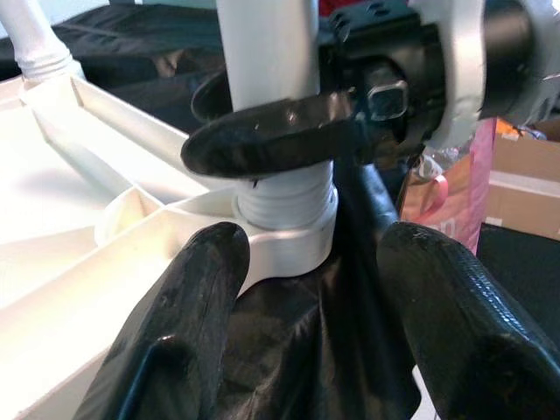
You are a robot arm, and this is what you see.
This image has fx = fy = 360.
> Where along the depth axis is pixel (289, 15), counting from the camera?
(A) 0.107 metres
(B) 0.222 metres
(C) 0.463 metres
(A) 0.107 metres
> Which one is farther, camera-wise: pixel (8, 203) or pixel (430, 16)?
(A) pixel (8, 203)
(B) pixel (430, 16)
(A) pixel (8, 203)
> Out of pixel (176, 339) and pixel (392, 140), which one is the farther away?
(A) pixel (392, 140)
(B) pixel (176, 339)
(A) pixel (392, 140)
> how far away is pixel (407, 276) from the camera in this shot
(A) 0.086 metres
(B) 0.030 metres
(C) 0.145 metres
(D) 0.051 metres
(A) 0.086 metres
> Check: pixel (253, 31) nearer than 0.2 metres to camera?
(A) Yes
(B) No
(A) Yes
